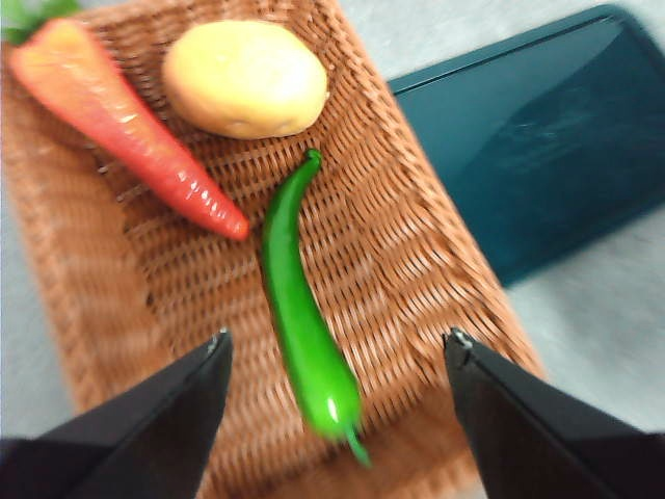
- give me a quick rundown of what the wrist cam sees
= A brown woven basket holds a green pepper-like item, a long red-orange item with a green top, and a rounded yellow item. A dark teal tray or lid sits beside the basket on a grey surface. Two dark gripper fingers show at the bottom of the view.
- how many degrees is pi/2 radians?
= Pi/2 radians is 90 degrees.
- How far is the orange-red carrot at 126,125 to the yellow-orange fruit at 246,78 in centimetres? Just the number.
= 6.5
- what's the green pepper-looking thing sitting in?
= In the woven basket.
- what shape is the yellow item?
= It's a rounded, roughly oval lump.
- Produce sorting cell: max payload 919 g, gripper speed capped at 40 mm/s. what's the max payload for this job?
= The max payload is 919 g.
